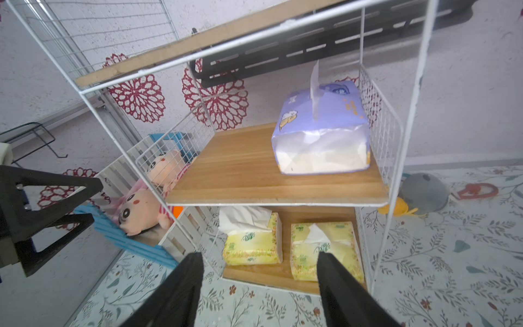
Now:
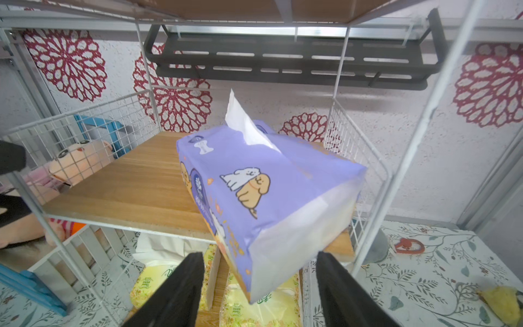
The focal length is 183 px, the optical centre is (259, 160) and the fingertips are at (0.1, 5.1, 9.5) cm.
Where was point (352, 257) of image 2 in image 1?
[387, 198]
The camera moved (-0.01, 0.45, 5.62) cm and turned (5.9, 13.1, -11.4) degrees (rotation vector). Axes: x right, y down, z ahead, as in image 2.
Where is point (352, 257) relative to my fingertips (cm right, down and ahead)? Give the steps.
In image 1: (387, 198)
Lens distortion: small
With the camera's turn undone = (387, 198) rotated by (-5.9, -13.1, 11.4) degrees = (325, 231)
Shift in x = 325 − 352 = -27 px
Pixels from centre = 325 − 259 = 66 px
Depth = (focal length × move right − pixels from centre × move ahead) / shift = (183 × (-0.01) − 66 × 5.62) / (-27) = (-1.83 − 370.92) / (-27) = -372.75 / (-27) = 13.8 cm
Right of the camera ≈ 7.1 cm
Down from the camera ≈ 6.8 cm
Offset = (right, down, depth) − fingertips = (7.1, 6.8, 13.8) − (0.1, 5.1, 9.5) = (7.0, 1.7, 4.3) cm
Would closing now pinch that exact spot? no
